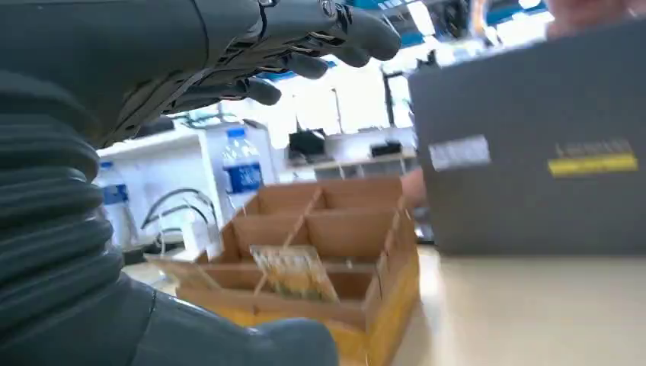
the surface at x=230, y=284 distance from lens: 30.2 centimeters
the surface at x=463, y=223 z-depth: 41.3 centimeters
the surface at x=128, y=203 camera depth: 81.2 centimeters
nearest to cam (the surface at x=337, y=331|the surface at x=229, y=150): the surface at x=337, y=331
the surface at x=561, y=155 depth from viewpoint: 34.8 centimeters
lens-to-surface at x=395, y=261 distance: 27.6 centimeters
